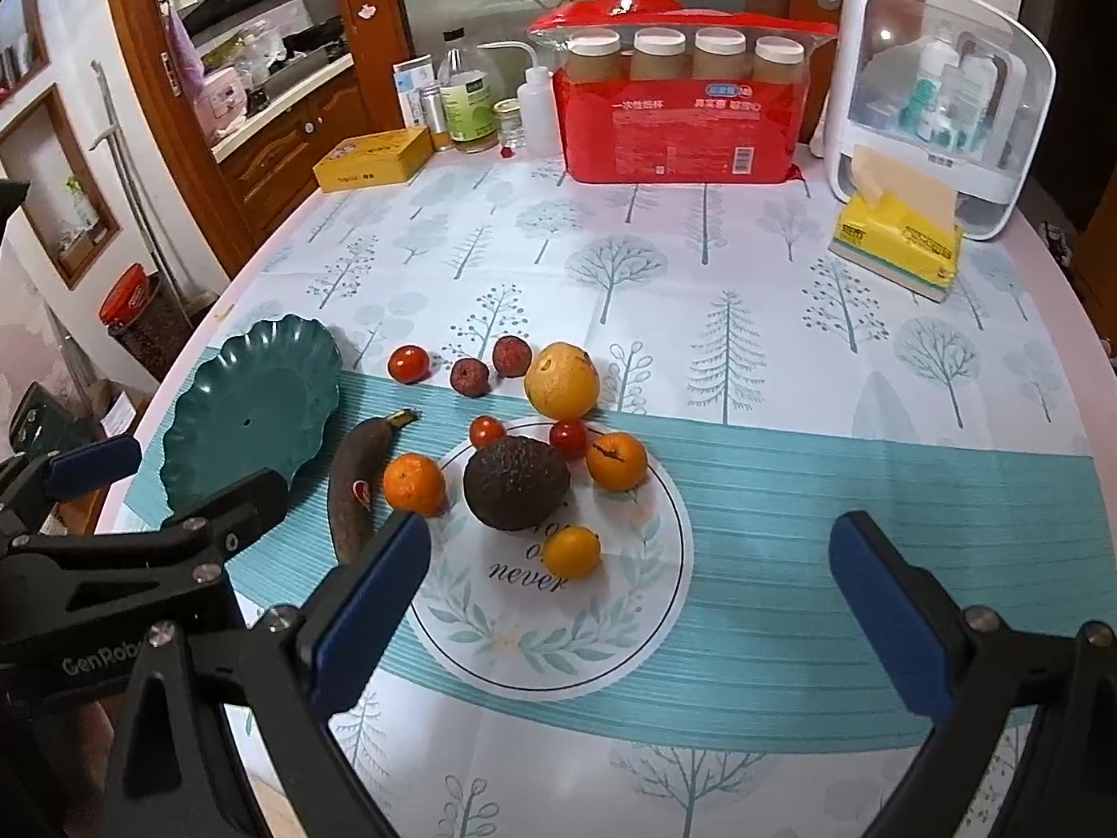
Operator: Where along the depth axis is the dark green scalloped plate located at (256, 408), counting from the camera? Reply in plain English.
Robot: The estimated depth of the dark green scalloped plate located at (256, 408) from the camera is 14.7 inches.
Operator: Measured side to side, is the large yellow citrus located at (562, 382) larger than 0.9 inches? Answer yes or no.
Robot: yes
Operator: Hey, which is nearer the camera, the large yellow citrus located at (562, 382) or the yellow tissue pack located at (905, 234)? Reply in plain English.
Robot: Of the large yellow citrus located at (562, 382) and the yellow tissue pack located at (905, 234), the one in front from the camera's view is the large yellow citrus.
